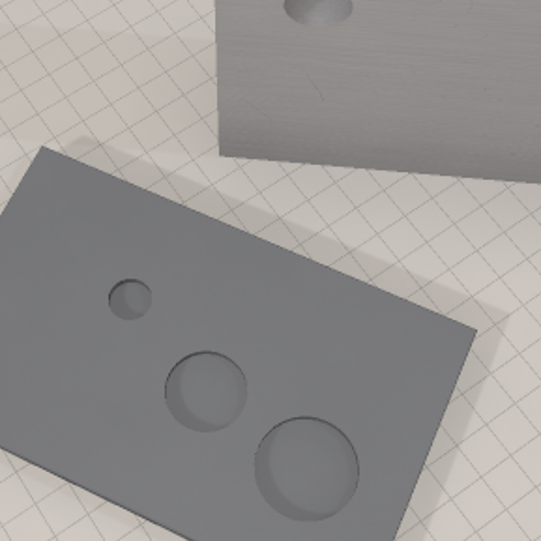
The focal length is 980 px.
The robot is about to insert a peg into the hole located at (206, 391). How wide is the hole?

1 in

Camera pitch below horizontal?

69 degrees

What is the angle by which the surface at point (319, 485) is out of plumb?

90 degrees

